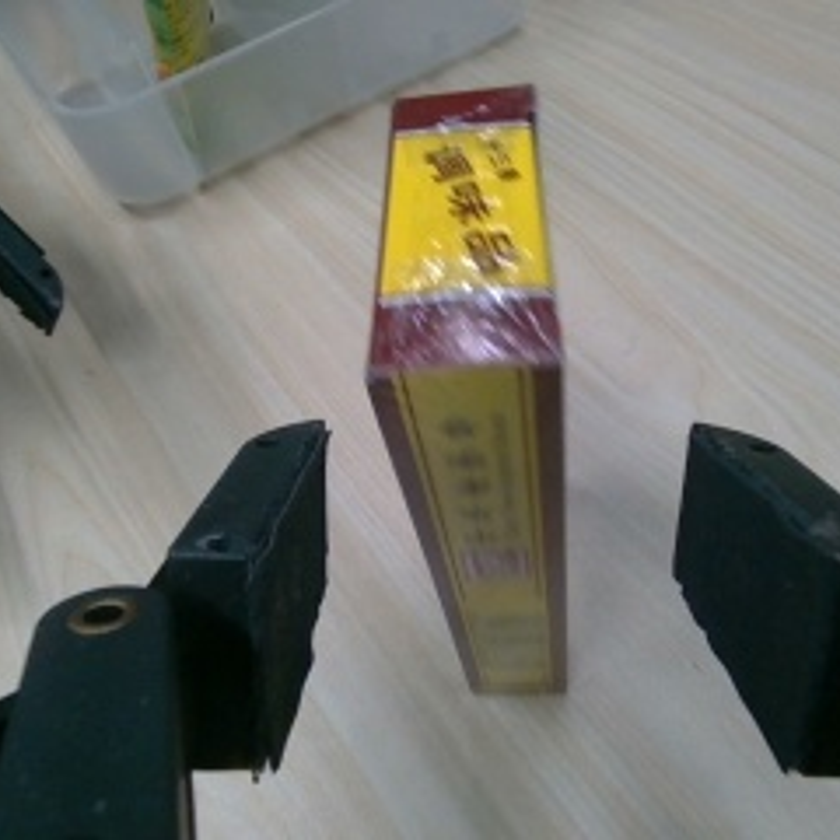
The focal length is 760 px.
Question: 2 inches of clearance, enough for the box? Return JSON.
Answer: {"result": true}

